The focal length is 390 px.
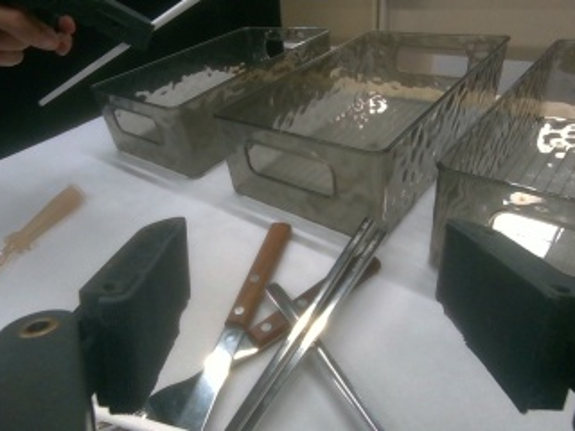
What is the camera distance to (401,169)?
0.264m

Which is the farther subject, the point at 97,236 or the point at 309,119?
the point at 309,119

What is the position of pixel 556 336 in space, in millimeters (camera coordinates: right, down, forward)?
(45, 20, 65)

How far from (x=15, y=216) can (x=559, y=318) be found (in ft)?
1.443

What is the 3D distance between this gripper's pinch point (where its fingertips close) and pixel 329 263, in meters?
0.165

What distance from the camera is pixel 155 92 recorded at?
0.484m

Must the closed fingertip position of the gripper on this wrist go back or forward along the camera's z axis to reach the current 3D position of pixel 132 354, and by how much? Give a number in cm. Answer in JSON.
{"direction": "back", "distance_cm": 4.4}

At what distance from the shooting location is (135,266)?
0.247ft

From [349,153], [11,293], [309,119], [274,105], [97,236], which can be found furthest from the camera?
[309,119]

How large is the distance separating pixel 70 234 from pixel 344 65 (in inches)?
13.02

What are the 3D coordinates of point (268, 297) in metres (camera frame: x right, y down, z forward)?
(-0.013, 0.053, 0.254)

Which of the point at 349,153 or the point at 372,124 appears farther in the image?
the point at 372,124

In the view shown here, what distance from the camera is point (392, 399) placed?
194mm

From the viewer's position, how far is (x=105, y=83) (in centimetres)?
42.3

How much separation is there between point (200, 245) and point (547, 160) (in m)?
0.302

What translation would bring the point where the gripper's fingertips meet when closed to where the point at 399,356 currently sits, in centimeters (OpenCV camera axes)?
(5.5, 6.8, 9.9)

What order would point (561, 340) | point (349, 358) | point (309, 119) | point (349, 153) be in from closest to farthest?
point (561, 340) < point (349, 358) < point (349, 153) < point (309, 119)

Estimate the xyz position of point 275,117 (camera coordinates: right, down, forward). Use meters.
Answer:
(-0.012, -0.094, 0.375)

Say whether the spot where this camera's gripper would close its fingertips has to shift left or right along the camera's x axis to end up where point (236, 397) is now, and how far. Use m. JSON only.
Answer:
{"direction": "left", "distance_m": 0.033}

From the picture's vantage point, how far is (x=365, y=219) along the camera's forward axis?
26.5 cm

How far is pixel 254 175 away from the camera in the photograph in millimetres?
323

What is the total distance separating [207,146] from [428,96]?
0.268m

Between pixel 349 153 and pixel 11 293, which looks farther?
pixel 11 293

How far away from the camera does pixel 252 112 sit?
0.348 m

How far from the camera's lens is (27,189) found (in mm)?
414

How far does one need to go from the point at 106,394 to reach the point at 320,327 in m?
0.157
